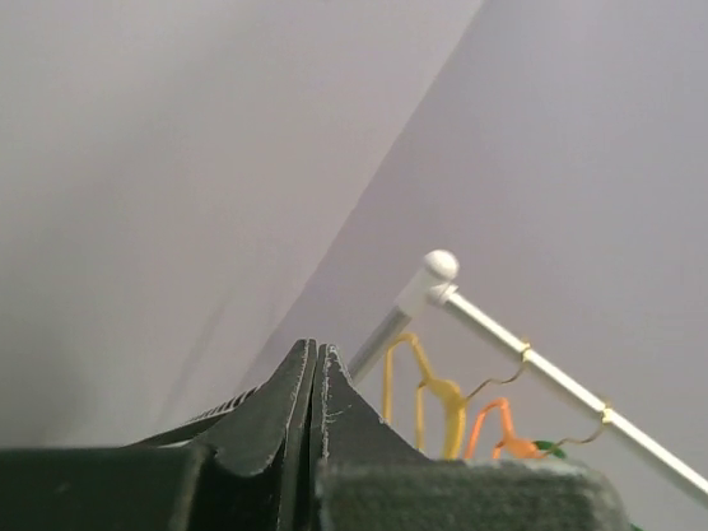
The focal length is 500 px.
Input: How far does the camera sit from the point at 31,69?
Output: Maybe 0.213 meters.
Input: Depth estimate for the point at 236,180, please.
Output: It's roughly 0.398 meters from the lens.
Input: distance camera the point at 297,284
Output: About 0.718 meters.
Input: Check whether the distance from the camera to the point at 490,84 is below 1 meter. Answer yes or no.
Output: yes
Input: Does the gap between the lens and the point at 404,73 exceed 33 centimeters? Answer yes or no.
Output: yes
